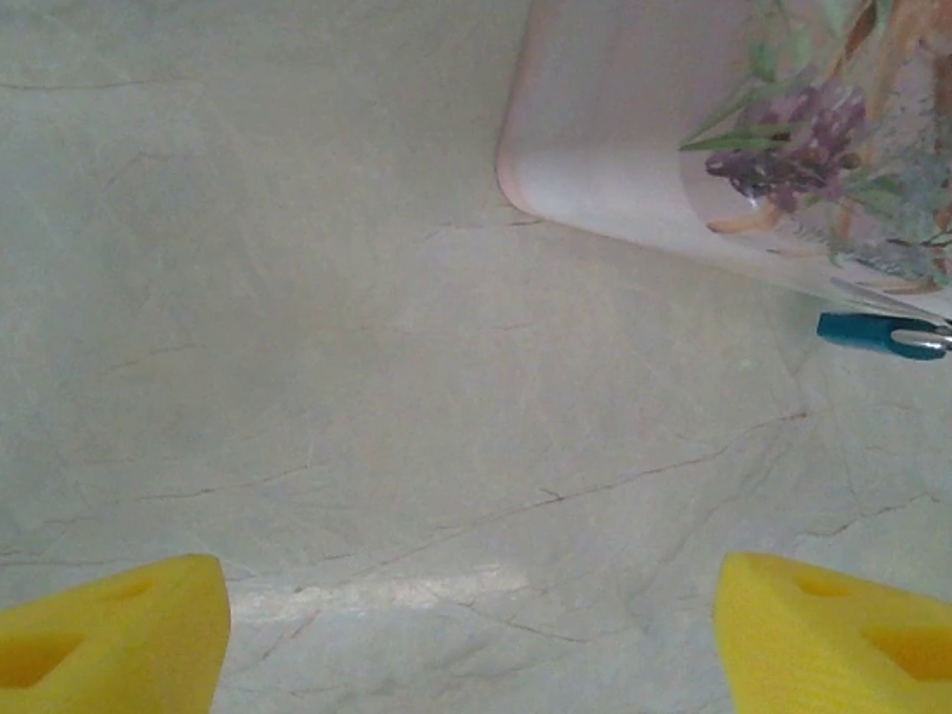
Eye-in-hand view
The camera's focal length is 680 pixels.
how far is the tiny blue padlock seen at (880, 333) in front of gripper along the direction its pointing
Answer:
3.8 inches.
Tell me the sideways distance I'd have to cover to line up with the tiny blue padlock seen at (880, 333).
Answer:
Right: 4.4 inches.
